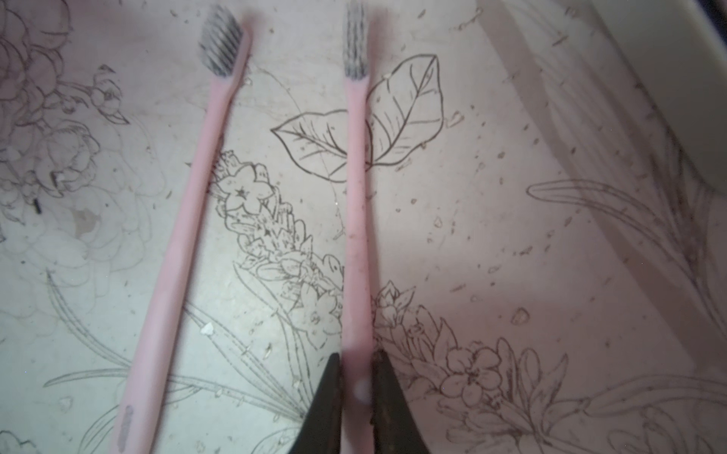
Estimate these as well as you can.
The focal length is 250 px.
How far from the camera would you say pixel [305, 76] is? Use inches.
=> roughly 3.9 inches
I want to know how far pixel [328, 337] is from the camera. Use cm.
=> roughly 10.0 centimeters
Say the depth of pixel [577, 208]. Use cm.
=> roughly 9.0 centimeters
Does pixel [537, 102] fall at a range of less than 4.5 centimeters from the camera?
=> no
